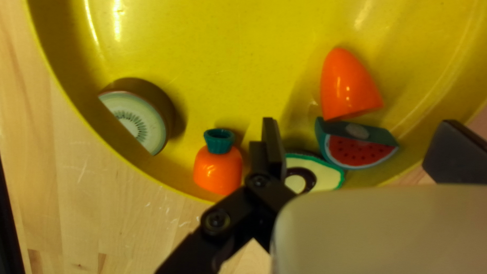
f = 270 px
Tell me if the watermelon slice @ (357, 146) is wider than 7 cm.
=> nope
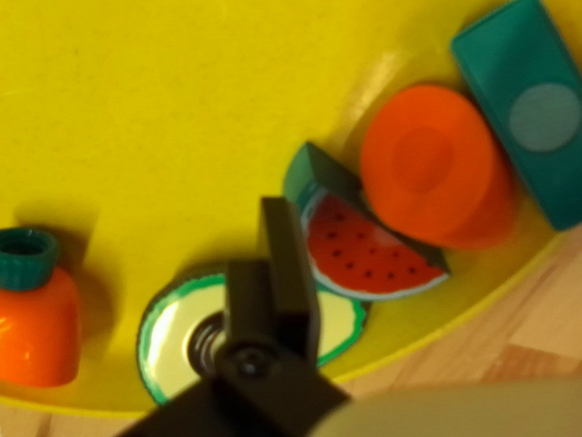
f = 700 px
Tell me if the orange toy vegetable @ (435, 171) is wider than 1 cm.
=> yep
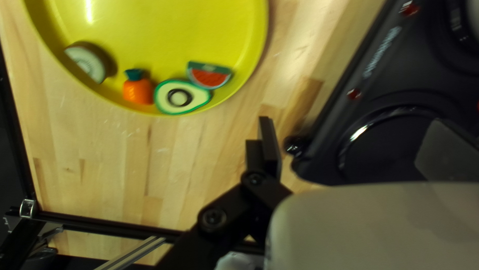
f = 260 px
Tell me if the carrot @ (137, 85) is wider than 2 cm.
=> yep
